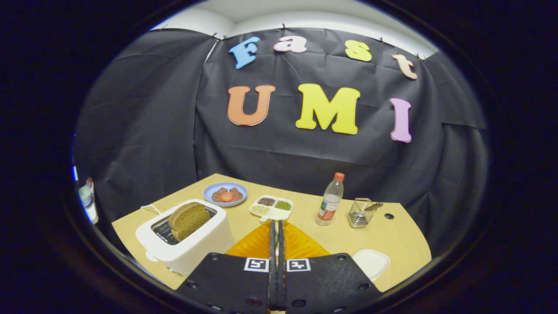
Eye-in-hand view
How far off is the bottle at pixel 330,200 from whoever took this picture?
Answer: about 42.7 centimetres
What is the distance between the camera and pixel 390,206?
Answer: about 56.8 centimetres
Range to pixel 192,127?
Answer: about 86.1 centimetres
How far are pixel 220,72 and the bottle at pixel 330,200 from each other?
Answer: about 114.0 centimetres
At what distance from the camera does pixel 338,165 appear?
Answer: about 77.3 centimetres
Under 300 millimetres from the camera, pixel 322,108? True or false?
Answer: false
